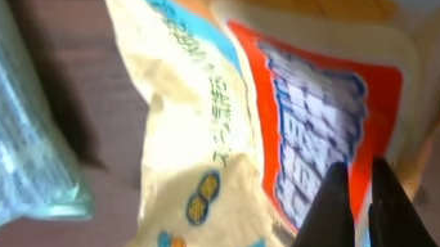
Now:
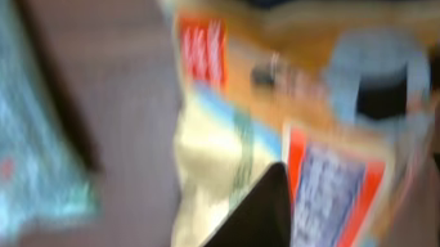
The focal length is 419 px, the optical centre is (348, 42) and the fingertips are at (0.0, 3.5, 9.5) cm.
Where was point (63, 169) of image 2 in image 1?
[47, 167]
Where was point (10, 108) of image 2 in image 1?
out of view
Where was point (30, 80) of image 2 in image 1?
[5, 59]
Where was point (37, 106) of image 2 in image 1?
[14, 90]
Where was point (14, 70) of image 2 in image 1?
out of view
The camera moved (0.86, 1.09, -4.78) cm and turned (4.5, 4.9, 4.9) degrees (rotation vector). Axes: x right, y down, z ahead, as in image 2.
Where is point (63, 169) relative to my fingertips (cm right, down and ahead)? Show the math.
Same point in image 1: (47, 167)
Lens distortion: small
With the camera's turn undone = (47, 167) rotated by (-4.5, -4.9, -4.9) degrees = (-7, 244)
Parallax in y = 244 - 169 = 75 px
Pixels from centre = 244 - 42 = 202 px
Depth = (focal length * move down - pixels from centre * move ahead) / parallax = (419 * 1.09 - 202 * (-4.78)) / 75 = (456.71 - (-965.56)) / 75 = 1422.27 / 75 = 19.0 cm
Right of the camera ≈ -13.1 cm
Down from the camera ≈ 5.8 cm
From the fingertips = (right, down, depth) - fingertips = (-13.1, 5.8, 19.0) - (0.0, 3.5, 9.5) = (-13.1, 2.3, 9.5) cm
Between the fingers? no
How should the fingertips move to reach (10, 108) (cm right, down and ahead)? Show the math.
Same point in image 1: out of view, so can't triangulate
Estimated depth ≈ 17.2 cm
Right of the camera ≈ -14.1 cm
Down from the camera ≈ 2.8 cm
From the fingertips = (right, down, depth) - fingertips = (-14.1, 2.8, 17.2) - (0.0, 3.5, 9.5) = (-14.1, -0.7, 7.7) cm
Between the fingers? no
